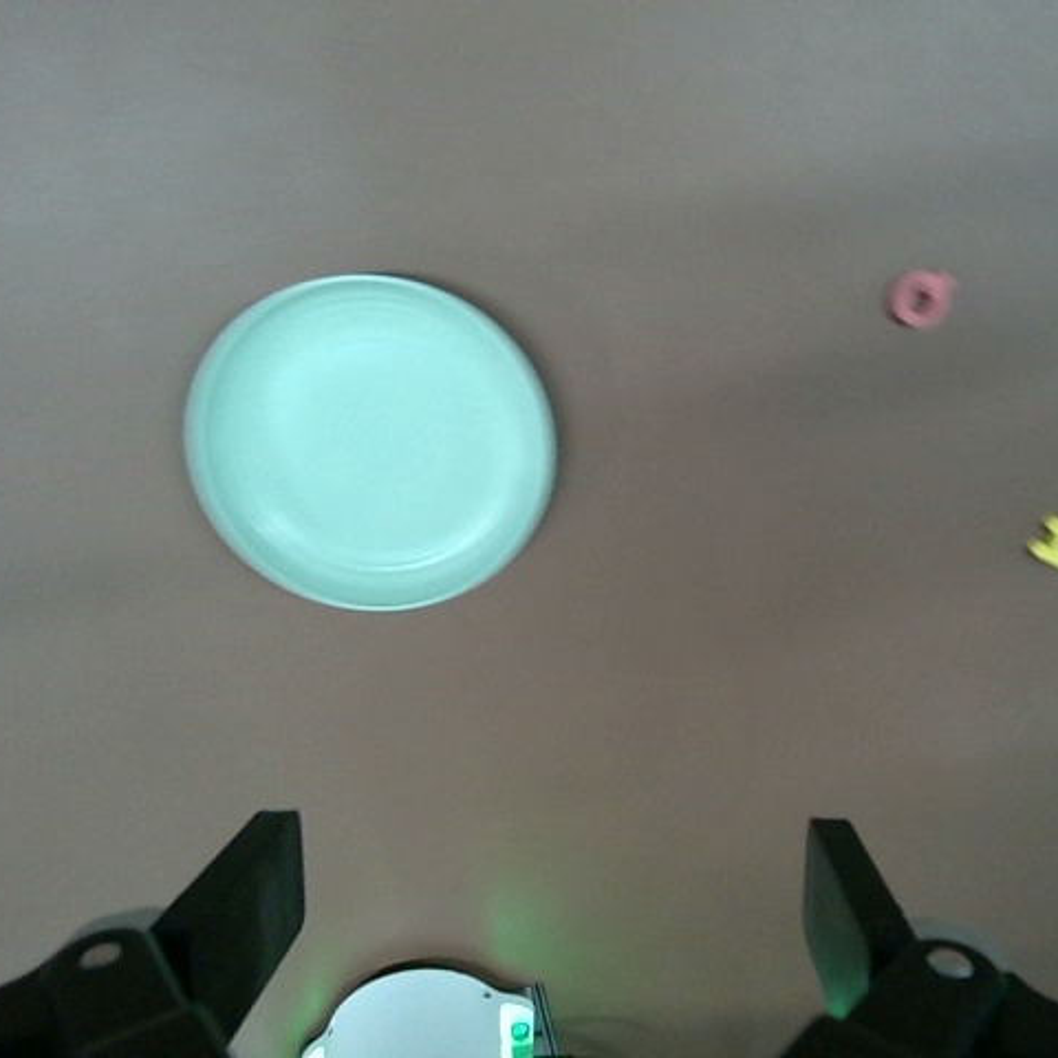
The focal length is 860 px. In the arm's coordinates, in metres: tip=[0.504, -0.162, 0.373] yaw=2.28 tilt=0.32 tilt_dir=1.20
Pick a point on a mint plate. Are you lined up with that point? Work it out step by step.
Mint plate: at (373, 441)
Where the gripper would land: (493, 419)
Offset right in the image: about -0.072 m
Offset up in the image: about -0.010 m
Image right, in the arm's axes = (cos(yaw), sin(yaw)) = (cos(2.28), sin(2.28)) = (-0.651, 0.759)
Image up, in the arm's axes = (-sin(yaw), cos(yaw)) = (-0.759, -0.651)
Move = offset right * image right + offset up * image up = -0.072 * (-0.651, 0.759) + (-0.010) * (-0.759, -0.651) = (0.054, -0.048) m
Goal = tip + move = (0.504, -0.162) + (0.054, -0.048) = (0.558, -0.210) m
Length of the move = sqrt(0.054^2 + (-0.048)^2) = 0.072 m
Lined up (within 0.02 m)? 0.072 >= 0.02, so no
